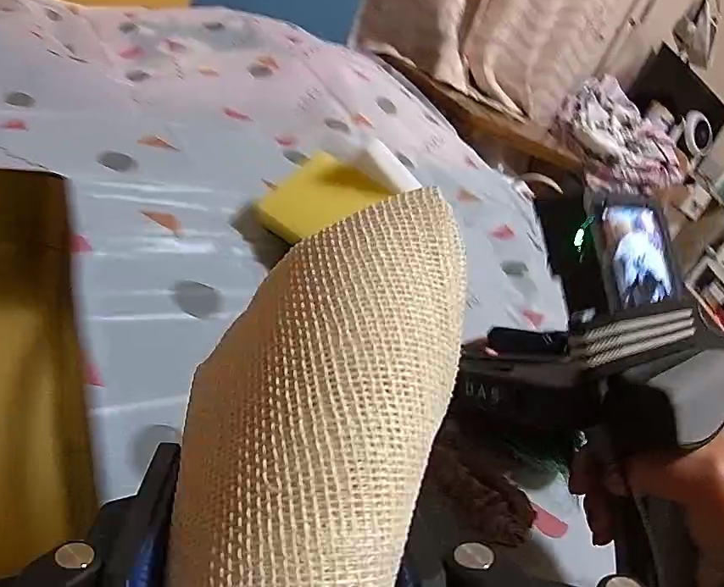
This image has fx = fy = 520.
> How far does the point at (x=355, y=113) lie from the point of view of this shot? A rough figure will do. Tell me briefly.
Maybe 0.64 m.
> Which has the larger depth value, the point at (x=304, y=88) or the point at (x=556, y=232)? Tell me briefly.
Probably the point at (x=304, y=88).
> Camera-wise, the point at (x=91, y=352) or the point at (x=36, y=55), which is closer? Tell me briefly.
Going with the point at (x=91, y=352).
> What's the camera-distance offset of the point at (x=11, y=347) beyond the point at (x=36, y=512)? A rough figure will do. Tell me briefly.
Around 0.05 m deeper.
